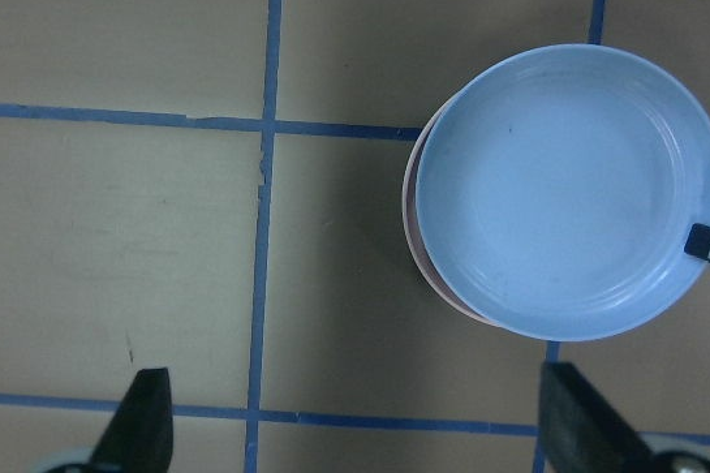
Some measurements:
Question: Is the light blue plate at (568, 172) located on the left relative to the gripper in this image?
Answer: Nope

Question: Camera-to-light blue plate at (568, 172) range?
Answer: 18.4 in

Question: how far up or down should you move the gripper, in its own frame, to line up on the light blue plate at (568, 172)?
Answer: Up: 0.6 in

